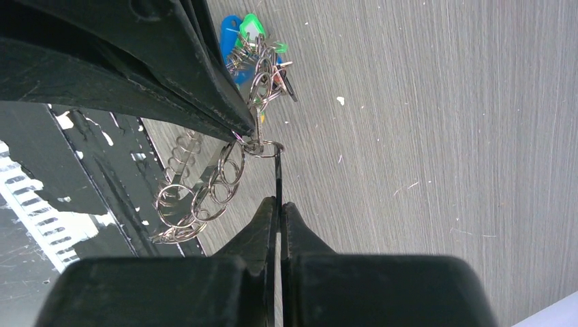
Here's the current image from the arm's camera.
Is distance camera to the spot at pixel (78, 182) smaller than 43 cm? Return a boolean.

true

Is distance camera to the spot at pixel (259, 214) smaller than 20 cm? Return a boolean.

true

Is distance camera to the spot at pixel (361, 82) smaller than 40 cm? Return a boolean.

true

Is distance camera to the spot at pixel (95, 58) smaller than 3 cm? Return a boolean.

false

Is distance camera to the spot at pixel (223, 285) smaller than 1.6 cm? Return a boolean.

false

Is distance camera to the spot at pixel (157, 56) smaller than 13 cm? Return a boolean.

true

